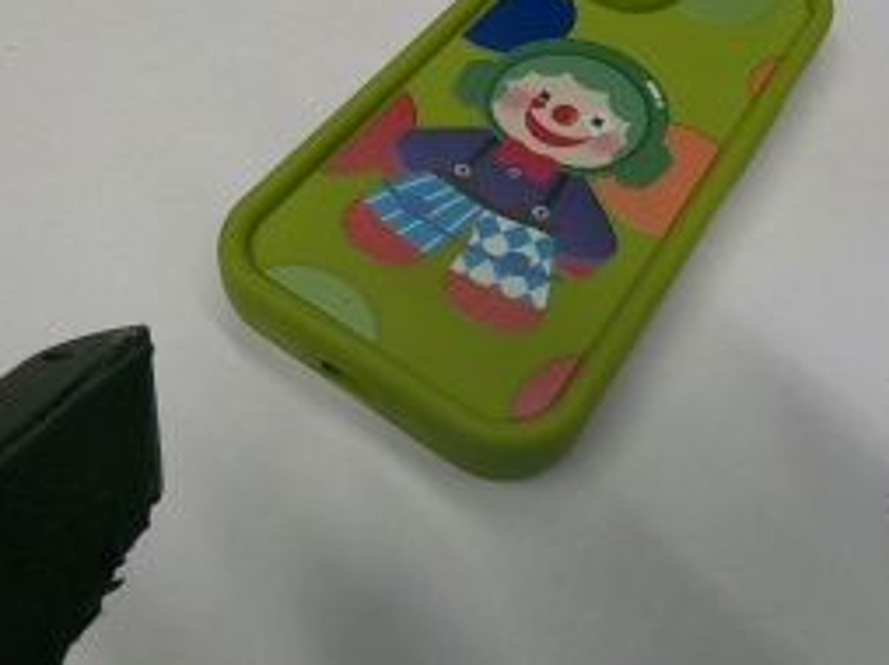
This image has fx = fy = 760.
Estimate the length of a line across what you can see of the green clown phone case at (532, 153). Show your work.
Actual size ~ 7.5 cm
Edges: (392, 60), (684, 254)
Size in the image = sqrt((684 - 392)**2 + (254 - 60)**2) = 351 px
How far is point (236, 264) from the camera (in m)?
0.138
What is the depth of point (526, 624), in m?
0.119
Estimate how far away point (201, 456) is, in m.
0.132
